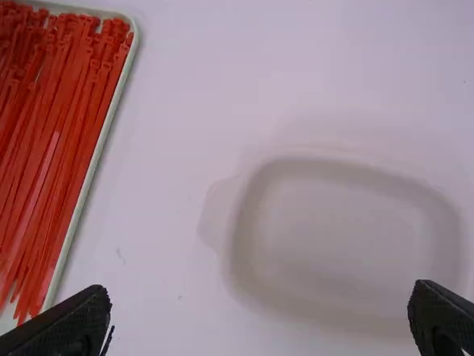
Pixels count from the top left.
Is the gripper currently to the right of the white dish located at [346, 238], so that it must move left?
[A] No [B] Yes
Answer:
A
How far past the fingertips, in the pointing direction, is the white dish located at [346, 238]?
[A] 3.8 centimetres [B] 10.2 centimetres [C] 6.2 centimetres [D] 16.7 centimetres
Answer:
D
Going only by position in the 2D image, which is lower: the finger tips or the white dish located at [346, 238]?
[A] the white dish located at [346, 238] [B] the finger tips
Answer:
B
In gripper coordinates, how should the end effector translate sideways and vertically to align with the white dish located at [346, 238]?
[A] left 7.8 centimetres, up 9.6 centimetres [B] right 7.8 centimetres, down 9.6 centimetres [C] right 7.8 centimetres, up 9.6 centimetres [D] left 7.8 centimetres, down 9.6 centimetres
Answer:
B
